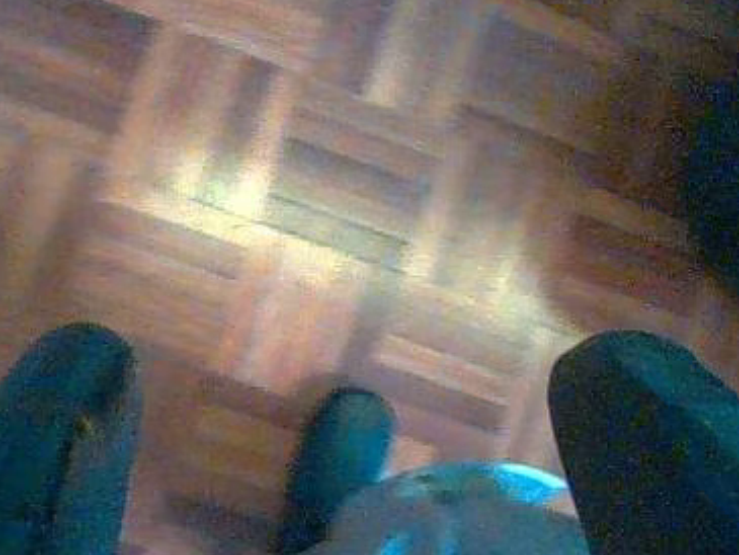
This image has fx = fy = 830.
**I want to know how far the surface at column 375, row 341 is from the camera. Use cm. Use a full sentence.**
In this image, the depth of the surface at column 375, row 341 is roughly 66.0 centimetres.

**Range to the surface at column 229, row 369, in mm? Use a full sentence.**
The surface at column 229, row 369 is at a depth of 638 millimetres.

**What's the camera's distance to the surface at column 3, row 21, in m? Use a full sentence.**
The depth of the surface at column 3, row 21 is 0.622 metres.

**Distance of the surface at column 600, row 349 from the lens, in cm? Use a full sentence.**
The surface at column 600, row 349 has a depth from the camera of 9.5 centimetres.

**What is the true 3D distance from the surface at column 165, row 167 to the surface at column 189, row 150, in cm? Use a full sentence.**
The 3D distance between the surface at column 165, row 167 and the surface at column 189, row 150 comes to 2.3 centimetres.

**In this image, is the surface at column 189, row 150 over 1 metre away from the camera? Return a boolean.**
false

